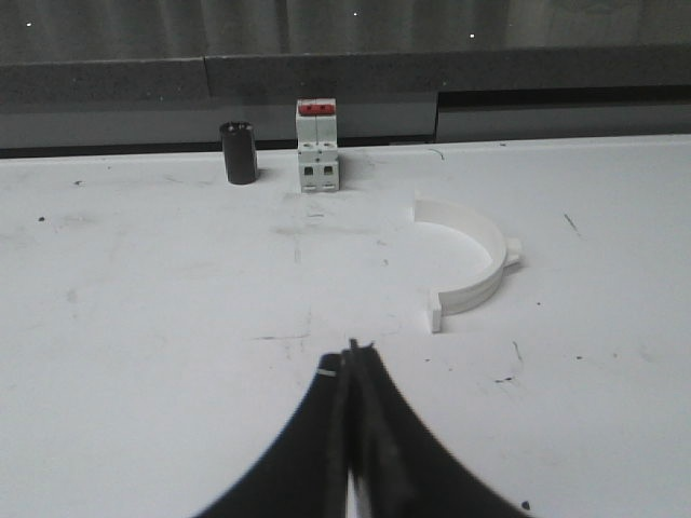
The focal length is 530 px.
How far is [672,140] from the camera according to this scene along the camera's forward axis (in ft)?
1.832

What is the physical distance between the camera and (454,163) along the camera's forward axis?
0.531m

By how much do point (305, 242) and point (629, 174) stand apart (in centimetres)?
31.8

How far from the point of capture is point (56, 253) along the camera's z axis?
41.9cm

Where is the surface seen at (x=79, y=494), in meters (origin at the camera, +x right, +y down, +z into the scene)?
(-0.125, 0.118, 0.254)

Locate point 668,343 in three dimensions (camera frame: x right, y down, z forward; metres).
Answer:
(0.199, 0.059, 0.327)

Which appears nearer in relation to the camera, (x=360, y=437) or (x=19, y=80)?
(x=360, y=437)

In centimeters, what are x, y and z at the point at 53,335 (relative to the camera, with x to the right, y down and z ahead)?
(-18.5, 5.7, 34.4)

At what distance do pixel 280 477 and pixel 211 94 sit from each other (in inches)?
19.73

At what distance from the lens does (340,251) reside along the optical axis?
0.414 meters

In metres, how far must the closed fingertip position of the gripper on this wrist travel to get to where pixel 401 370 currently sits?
0.204

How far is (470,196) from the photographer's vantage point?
47.9 centimetres

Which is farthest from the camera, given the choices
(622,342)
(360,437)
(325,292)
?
(325,292)

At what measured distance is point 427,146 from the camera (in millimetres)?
564

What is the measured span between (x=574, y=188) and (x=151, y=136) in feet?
1.383

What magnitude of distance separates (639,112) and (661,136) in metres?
0.035

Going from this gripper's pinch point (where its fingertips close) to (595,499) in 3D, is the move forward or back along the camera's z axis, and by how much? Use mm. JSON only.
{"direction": "forward", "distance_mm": 131}

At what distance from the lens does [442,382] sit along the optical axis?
1.001 feet

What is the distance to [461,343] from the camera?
1.085 ft

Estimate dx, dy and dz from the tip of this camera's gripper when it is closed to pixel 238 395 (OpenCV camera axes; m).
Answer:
(-0.062, 0.052, 0.185)

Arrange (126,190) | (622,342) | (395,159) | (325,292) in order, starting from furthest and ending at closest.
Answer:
1. (395,159)
2. (126,190)
3. (325,292)
4. (622,342)

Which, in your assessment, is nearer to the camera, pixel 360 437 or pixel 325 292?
pixel 360 437

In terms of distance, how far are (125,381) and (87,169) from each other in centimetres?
29.7

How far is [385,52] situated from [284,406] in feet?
1.159

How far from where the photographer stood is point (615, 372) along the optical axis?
0.309 m

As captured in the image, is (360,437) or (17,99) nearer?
(360,437)

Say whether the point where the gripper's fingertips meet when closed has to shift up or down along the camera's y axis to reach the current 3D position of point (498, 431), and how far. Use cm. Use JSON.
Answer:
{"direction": "down", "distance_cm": 6.4}
